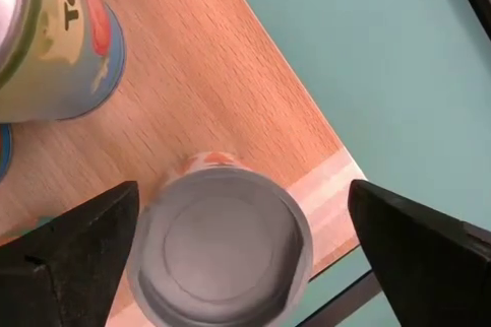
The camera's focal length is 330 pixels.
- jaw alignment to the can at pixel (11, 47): Left: 5.4 cm, then up: 5.0 cm.
